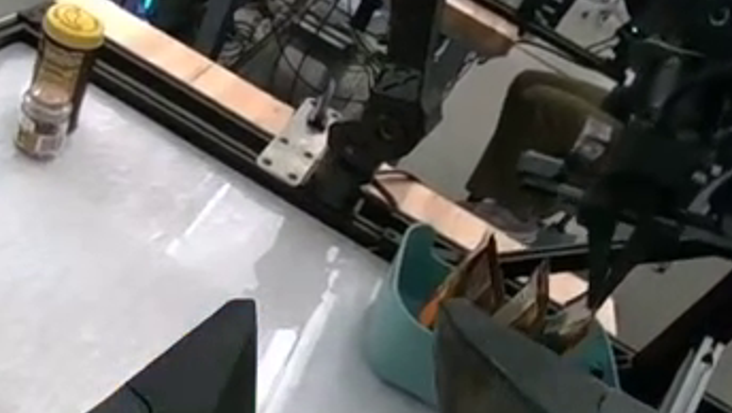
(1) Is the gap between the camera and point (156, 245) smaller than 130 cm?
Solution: Yes.
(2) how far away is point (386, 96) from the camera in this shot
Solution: About 64.3 cm.
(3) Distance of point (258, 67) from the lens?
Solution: About 247.9 cm.
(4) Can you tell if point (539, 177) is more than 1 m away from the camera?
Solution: No.
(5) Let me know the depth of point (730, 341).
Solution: About 68.0 cm.
